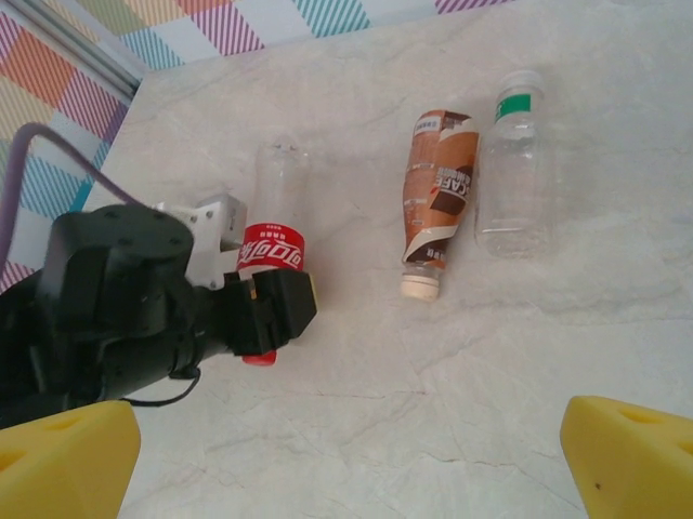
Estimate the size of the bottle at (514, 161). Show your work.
Real span ≈ 16.4 cm
Edges: (514, 72), (514, 257)
Apparent span = 257 − 72 = 185 px
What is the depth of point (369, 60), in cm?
52.0
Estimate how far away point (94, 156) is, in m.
0.78
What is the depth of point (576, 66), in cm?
39.4
